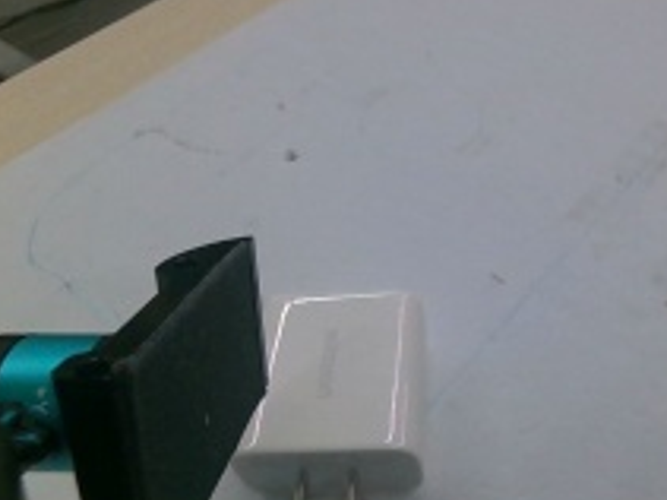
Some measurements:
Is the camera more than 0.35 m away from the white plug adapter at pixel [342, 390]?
no
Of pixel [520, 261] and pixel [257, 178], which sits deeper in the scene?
pixel [257, 178]
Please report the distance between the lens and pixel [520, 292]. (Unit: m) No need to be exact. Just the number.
0.22
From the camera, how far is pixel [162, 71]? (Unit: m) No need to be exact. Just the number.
0.35
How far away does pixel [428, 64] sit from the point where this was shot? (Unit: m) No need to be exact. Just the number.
0.31
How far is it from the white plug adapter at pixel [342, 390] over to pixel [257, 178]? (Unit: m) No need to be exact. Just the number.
0.12
